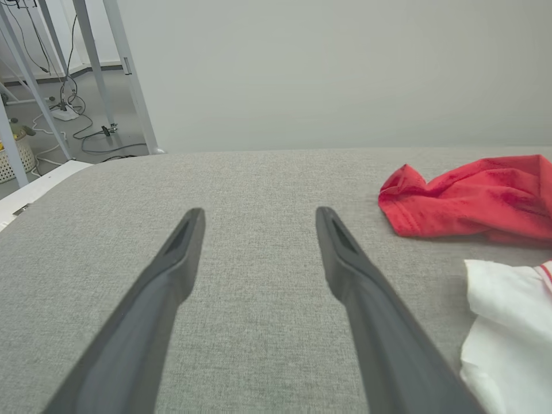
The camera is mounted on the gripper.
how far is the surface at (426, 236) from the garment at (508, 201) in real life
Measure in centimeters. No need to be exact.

7 centimetres

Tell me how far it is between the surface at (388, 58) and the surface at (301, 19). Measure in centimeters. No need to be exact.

17 centimetres

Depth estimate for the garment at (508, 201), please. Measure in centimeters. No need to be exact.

24 centimetres

